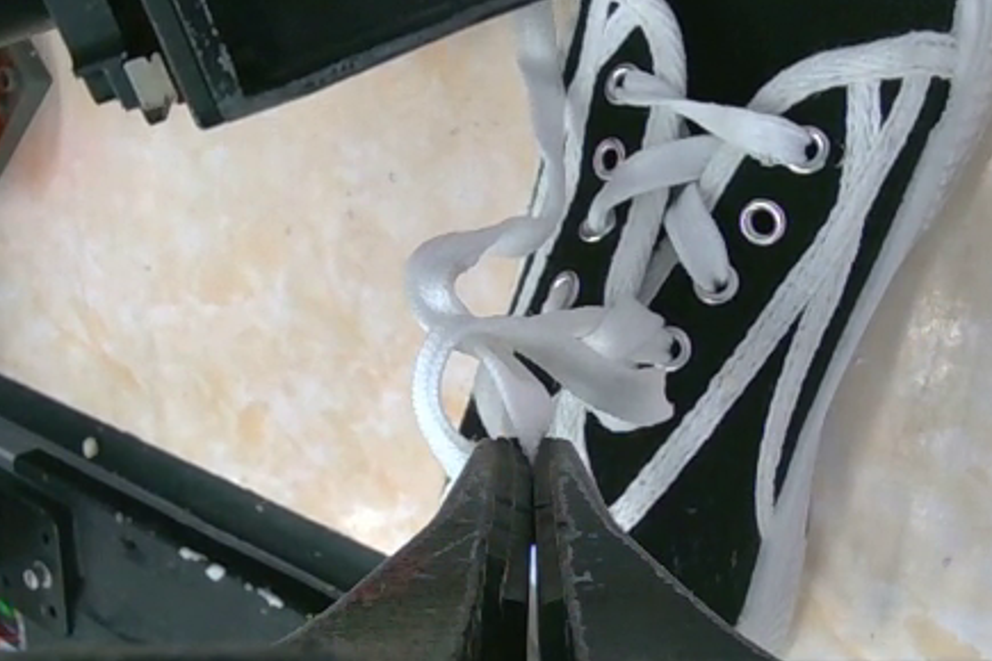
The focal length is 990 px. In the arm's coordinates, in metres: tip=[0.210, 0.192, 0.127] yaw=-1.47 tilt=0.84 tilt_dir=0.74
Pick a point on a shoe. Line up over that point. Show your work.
Shoe: at (760, 110)
Going straight down, the gripper lands at: (649, 394)
Offset right in the image ~ 0.009 m
Offset up in the image ~ 0.050 m
Image right, in the arm's axes = (cos(yaw), sin(yaw)) = (cos(-1.47), sin(-1.47)) = (0.101, -0.995)
Image up, in the arm's axes = (-sin(yaw), cos(yaw)) = (0.995, 0.101)
Move = offset right * image right + offset up * image up = 0.009 * (0.101, -0.995) + 0.050 * (0.995, 0.101) = (0.051, -0.004) m
Goal = tip + move = (0.210, 0.192) + (0.051, -0.004) = (0.261, 0.188) m
Length of the move = sqrt(0.051**2 + (-0.004)**2) = 0.051 m
Lined up already (within 0.02 m)? 0.051 >= 0.02, so no
